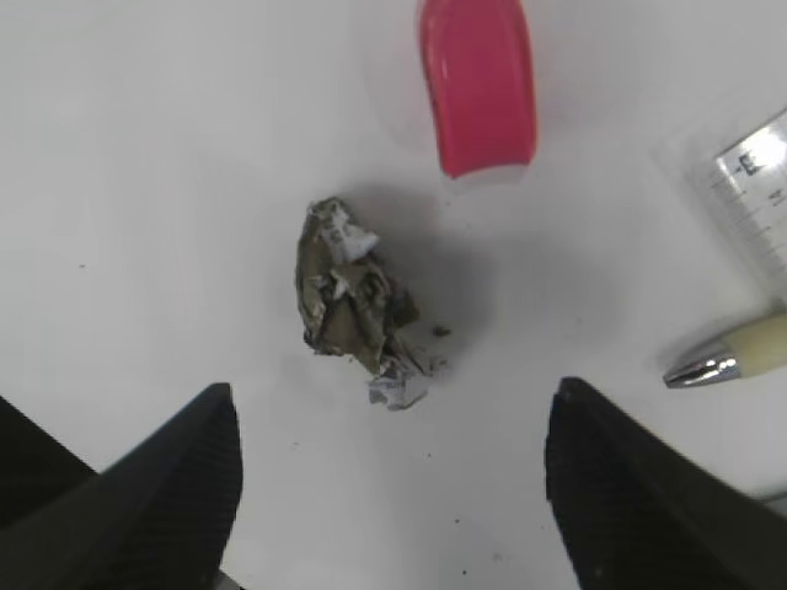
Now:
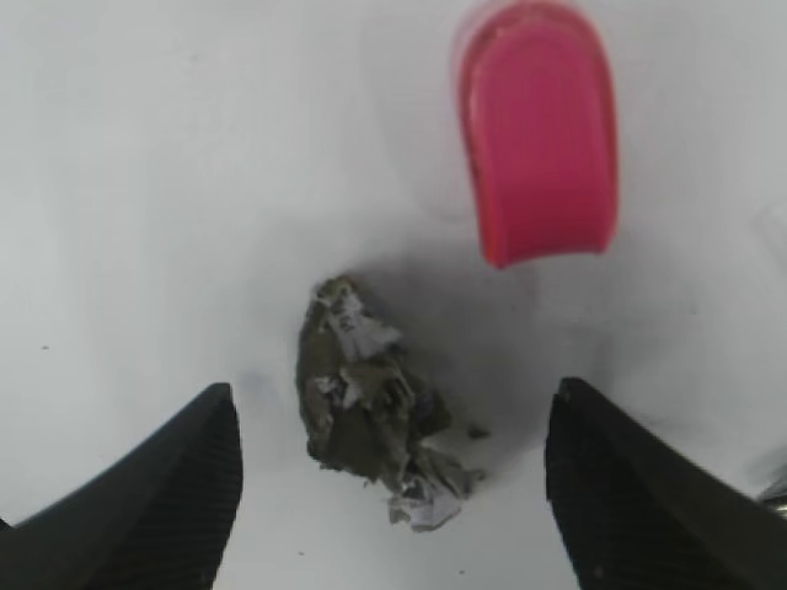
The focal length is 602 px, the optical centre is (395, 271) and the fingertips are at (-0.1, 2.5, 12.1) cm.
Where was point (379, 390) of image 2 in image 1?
[362, 282]
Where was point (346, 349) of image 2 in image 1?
[335, 256]
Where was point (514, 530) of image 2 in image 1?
[471, 411]
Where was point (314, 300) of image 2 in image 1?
[310, 214]
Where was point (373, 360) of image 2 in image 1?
[356, 262]
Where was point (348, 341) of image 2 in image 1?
[337, 249]
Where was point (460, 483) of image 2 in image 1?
[426, 363]
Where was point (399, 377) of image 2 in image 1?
[377, 272]
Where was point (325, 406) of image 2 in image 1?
[318, 297]
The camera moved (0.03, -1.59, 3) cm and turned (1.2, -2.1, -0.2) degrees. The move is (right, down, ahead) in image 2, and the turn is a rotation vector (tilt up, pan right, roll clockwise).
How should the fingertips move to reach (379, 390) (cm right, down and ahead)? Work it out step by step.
Same point in image 1: (362, 282)
Lens distortion: small
Corrected for the turn = (362, 282) rotated by (-1.2, 2.1, 0.2) degrees = (384, 295)
Parallax in y = 295 − 390 = -95 px
Pixels from centre = 295 − 271 = 24 px
Depth = (focal length × move down − pixels from centre × move ahead) / parallax = (602 × (-1.59) − 24 × 3) / (-95) = (-957.18 − 72) / (-95) = -1029.18 / (-95) = 10.8 cm
Right of the camera = (x − centre x) × depth / focal length = (379 − 395) × 10.8 / 602 = -0.3 cm
Down from the camera = (y − centre y) × depth / focal length = (390 − 271) × 10.8 / 602 = 2.1 cm
Offset = (right, down, depth) − fingertips = (-0.3, 2.1, 10.8) − (-0.1, 2.5, 12.1) = (-0.2, -0.4, -1.3) cm
Would the fingertips close on that exact spot? yes
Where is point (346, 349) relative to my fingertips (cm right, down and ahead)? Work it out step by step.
Same point in image 1: (335, 256)
Lens distortion: small
Corrected for the turn = (335, 256) rotated by (-1.2, 2.1, 0.2) degrees = (357, 268)
Parallax in y = 268 − 349 = -81 px
Pixels from centre = 268 − 271 = -3 px
Depth = (focal length × move down − pixels from centre × move ahead) / parallax = (602 × (-1.59) − (-3) × 3) / (-81) = (-957.18 − (-9)) / (-81) = -948.18 / (-81) = 11.7 cm
Right of the camera = (x − centre x) × depth / focal length = (346 − 395) × 11.7 / 602 = -1.0 cm
Down from the camera = (y − centre y) × depth / focal length = (349 − 271) × 11.7 / 602 = 1.5 cm
Offset = (right, down, depth) − fingertips = (-1.0, 1.5, 11.7) − (-0.1, 2.5, 12.1) = (-0.9, -1.0, -0.4) cm
Would the fingertips close on that exact spot? maybe
